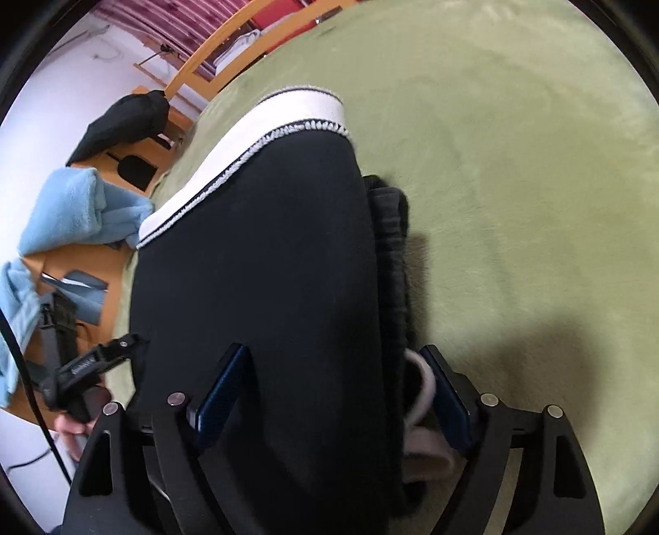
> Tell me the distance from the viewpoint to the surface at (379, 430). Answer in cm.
7.9 centimeters
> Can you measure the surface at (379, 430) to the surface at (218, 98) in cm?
109.6 centimeters
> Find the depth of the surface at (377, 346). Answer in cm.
9.0 centimeters
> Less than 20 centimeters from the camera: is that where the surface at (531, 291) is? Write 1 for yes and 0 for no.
1
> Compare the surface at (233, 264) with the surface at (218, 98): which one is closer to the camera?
The surface at (233, 264)
